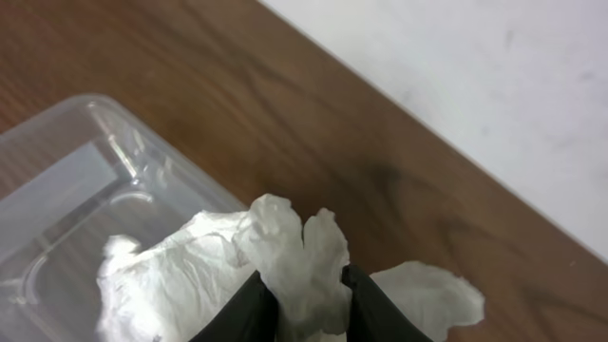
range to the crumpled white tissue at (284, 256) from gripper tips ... 0.6 inches.
